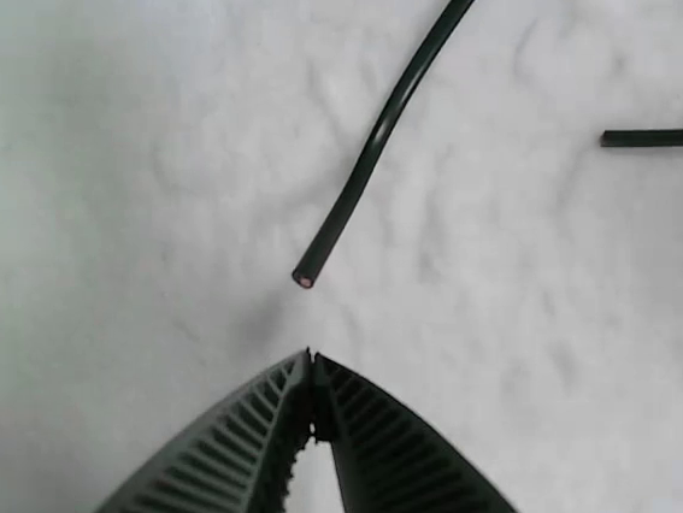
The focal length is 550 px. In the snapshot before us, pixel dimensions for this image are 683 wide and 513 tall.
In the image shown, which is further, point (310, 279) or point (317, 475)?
point (317, 475)

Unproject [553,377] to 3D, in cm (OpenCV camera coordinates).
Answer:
(5.2, 3.0, 13.7)

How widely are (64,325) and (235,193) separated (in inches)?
2.48

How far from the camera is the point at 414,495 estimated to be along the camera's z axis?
8.5 cm

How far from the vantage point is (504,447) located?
0.456ft

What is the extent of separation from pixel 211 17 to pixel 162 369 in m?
0.096

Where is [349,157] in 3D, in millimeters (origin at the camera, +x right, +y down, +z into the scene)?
(2, -26, 141)

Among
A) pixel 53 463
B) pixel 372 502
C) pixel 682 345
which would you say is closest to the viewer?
pixel 372 502

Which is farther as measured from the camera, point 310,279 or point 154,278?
point 154,278

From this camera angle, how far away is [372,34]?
0.458ft

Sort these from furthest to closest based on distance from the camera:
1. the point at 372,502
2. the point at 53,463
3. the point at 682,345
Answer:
the point at 53,463
the point at 682,345
the point at 372,502

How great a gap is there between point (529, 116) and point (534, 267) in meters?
0.037

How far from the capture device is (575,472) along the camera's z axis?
13.7 centimetres

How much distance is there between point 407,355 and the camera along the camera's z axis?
141 mm

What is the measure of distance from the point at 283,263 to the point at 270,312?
0.014 meters

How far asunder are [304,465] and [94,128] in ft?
0.356

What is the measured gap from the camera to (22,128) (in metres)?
0.155

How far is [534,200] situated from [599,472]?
0.069 m

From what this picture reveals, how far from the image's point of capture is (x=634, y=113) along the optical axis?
0.131m

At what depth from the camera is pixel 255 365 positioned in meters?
0.147

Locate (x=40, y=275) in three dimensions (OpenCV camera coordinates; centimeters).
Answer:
(-8.6, 0.5, 15.6)

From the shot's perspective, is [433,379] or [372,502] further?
[433,379]

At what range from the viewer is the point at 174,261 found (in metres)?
0.149
